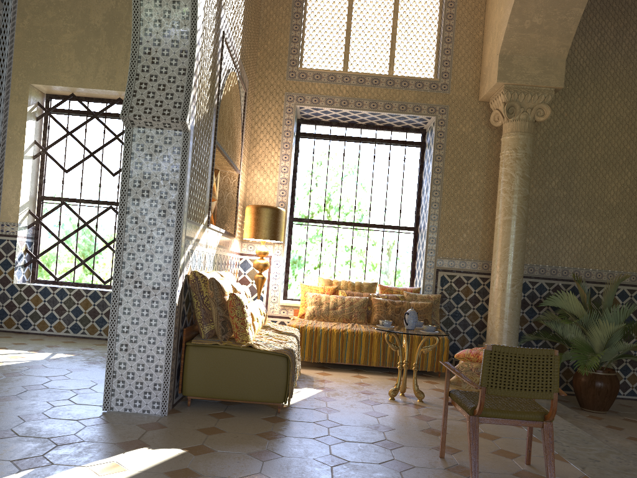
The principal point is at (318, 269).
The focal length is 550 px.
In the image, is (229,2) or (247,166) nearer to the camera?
(229,2)

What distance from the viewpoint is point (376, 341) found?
964 cm

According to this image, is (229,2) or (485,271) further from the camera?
(485,271)

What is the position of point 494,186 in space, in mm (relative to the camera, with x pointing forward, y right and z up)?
(11010, 3525, 1666)

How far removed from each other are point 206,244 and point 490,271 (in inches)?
239

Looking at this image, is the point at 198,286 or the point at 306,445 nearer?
the point at 306,445

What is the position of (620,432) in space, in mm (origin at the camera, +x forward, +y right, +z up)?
(8322, 4563, -2463)

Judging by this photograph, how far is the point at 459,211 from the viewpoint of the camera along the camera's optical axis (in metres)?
11.0

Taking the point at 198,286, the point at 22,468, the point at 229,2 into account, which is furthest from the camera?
the point at 229,2

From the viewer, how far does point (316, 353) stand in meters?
9.65

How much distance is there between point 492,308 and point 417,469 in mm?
5912

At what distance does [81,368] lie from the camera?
8.14 metres

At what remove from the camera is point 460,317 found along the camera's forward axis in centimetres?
1100

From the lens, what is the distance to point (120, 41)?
1099 cm

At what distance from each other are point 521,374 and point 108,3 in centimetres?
1068

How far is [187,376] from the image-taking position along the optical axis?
250 inches

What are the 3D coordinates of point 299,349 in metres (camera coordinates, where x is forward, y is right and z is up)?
(8.01, -0.28, -1.16)

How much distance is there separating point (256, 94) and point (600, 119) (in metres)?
6.90

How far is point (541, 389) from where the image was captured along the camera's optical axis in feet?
15.1

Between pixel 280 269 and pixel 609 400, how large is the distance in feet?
20.9

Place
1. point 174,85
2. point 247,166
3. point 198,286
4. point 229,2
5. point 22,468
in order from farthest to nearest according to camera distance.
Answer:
point 247,166 → point 229,2 → point 198,286 → point 174,85 → point 22,468

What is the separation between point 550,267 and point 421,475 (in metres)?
7.50

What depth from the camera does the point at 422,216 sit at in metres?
11.6
